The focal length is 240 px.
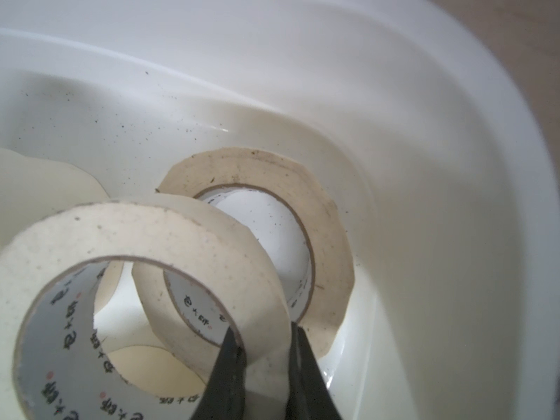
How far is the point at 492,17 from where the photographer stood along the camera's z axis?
0.471 feet

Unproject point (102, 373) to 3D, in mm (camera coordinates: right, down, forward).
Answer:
(-83, 71, 105)

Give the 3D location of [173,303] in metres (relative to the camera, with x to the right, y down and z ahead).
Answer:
(-0.058, 0.047, 0.125)

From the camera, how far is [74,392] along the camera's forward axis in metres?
0.091

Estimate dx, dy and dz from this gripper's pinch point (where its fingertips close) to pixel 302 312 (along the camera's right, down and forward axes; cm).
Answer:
(1.7, -0.1, 2.7)

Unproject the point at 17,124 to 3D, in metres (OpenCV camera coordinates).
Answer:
(-0.201, -0.061, 0.166)

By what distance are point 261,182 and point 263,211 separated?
39 millimetres

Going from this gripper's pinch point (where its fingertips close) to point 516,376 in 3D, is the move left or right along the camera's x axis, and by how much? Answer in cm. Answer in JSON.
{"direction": "right", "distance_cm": 6.5}

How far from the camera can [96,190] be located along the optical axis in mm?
155

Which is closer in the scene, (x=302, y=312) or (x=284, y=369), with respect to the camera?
(x=284, y=369)

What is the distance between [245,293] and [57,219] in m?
0.064

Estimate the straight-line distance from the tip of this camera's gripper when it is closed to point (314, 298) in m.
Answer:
0.033

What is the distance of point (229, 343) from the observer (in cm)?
8.3

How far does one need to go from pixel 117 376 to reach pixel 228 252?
9.6cm

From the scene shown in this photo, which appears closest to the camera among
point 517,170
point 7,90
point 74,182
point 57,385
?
point 517,170

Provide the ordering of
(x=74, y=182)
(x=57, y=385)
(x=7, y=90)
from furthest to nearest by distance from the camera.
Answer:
1. (x=7, y=90)
2. (x=74, y=182)
3. (x=57, y=385)

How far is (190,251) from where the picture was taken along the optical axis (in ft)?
0.239

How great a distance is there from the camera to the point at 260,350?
7.8 cm

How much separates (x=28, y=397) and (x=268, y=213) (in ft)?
0.416

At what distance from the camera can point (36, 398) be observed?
0.080m

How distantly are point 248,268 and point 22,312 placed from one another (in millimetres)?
77

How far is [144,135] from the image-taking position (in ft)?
0.518

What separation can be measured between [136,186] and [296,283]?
0.419ft

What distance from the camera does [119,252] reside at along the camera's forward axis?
0.073 meters

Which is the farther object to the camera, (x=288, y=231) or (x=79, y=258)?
(x=288, y=231)

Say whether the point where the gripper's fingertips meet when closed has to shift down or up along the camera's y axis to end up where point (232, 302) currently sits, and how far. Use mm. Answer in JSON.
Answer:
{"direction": "up", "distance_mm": 22}

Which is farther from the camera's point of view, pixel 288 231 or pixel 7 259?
pixel 288 231
